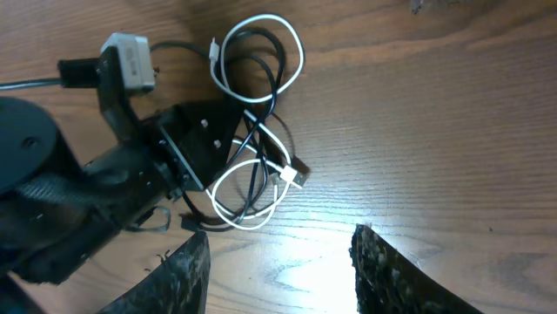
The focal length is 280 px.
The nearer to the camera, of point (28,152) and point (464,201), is point (28,152).
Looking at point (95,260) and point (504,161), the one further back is point (95,260).
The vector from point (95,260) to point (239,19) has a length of 16.5 inches.
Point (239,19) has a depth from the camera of 11.7 inches.
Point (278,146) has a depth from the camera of 12.0 inches.
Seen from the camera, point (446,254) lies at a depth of 10.4 inches.
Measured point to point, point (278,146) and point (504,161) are 8.0 inches apart.
